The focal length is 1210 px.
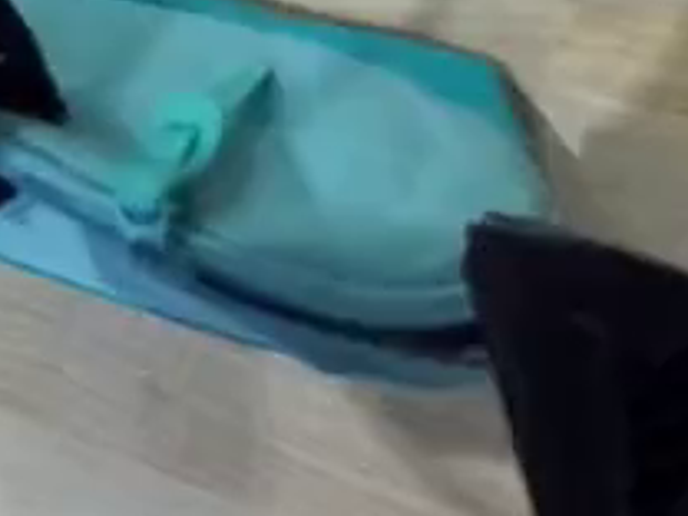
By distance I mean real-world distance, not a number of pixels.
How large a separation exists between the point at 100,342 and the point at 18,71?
124 millimetres

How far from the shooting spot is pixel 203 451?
0.346 meters

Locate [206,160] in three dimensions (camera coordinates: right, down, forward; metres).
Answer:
(-0.027, -0.019, 0.236)

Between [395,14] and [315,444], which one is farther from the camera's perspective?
[315,444]

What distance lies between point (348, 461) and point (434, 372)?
0.316 ft

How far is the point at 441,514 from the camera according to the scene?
334mm

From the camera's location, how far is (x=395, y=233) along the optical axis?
0.244 metres

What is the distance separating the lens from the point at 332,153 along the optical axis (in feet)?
0.837

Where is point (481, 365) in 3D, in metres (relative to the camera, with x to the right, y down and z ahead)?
(0.026, 0.021, 0.246)

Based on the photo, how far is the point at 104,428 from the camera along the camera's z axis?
35.1 cm

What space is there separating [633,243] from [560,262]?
14.3cm

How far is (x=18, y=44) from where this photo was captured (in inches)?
9.29

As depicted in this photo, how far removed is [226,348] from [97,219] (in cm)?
10.8

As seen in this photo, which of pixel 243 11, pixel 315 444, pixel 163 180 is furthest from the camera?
pixel 315 444

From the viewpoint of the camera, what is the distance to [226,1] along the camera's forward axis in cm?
30.7

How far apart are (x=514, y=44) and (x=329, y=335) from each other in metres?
0.105

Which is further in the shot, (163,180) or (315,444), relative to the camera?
(315,444)

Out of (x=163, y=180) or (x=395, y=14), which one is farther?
(x=395, y=14)

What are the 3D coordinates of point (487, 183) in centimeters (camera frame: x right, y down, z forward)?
(2.9, -1.6, 25.7)

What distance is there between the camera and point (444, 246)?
24.4cm

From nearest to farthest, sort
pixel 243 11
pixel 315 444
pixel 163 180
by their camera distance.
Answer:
pixel 163 180, pixel 243 11, pixel 315 444

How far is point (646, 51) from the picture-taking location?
300 millimetres

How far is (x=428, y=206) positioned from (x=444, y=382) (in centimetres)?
3.6
